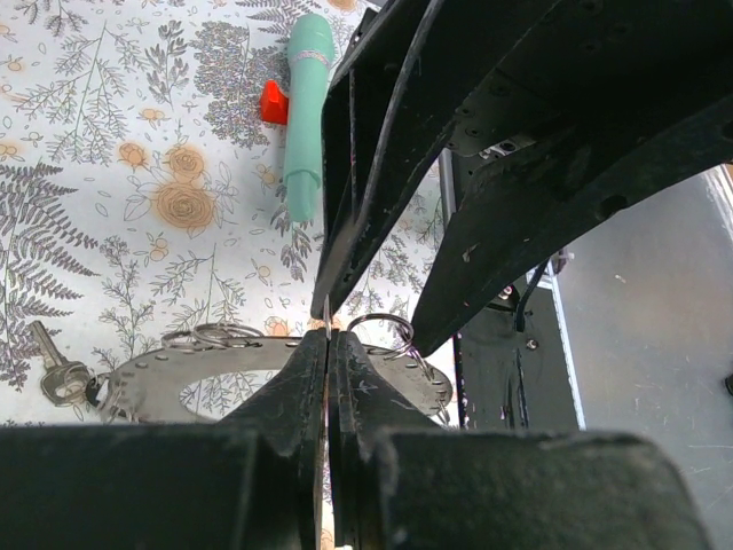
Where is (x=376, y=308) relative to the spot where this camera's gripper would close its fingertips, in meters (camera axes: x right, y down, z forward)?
(0.017, 0.007, 0.251)

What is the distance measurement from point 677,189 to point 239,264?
682 mm

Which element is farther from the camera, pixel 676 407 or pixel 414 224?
pixel 676 407

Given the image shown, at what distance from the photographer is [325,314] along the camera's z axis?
154mm

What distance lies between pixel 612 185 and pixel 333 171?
0.286ft

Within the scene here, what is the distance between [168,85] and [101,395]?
26.7 cm

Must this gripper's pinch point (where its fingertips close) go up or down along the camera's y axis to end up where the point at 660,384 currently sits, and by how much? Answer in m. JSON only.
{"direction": "down", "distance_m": 0.092}

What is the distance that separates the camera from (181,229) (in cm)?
35.3

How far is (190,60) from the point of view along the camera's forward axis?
1.415 feet

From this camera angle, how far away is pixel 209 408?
1.003ft

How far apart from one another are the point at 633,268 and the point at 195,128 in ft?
1.67

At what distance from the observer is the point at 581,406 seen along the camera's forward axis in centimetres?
45.1

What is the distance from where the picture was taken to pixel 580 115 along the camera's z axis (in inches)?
5.77

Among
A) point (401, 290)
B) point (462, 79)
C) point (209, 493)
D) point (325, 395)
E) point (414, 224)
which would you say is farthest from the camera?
point (414, 224)

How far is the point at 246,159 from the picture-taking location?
1.344ft

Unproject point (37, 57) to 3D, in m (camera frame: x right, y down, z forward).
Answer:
(-0.253, -0.167, 0.363)

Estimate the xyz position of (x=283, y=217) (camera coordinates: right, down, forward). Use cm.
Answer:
(-6.8, -4.7, 40.0)

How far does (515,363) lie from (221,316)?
25.7 centimetres

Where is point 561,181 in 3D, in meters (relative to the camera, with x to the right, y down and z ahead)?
(0.055, -0.026, 0.142)

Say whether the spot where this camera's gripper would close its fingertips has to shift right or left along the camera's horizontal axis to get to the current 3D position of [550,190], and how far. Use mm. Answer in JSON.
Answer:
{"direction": "right", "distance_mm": 62}

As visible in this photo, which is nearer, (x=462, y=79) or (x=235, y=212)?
(x=462, y=79)

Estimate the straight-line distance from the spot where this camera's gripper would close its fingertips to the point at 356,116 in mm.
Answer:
71

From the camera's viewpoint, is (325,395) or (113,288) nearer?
(325,395)

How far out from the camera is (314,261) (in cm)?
39.4

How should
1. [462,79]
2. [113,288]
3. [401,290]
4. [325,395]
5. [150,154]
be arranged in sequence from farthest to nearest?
[401,290] → [150,154] → [113,288] → [462,79] → [325,395]

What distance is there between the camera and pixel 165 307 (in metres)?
0.32

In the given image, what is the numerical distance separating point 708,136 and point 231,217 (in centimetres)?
31.8
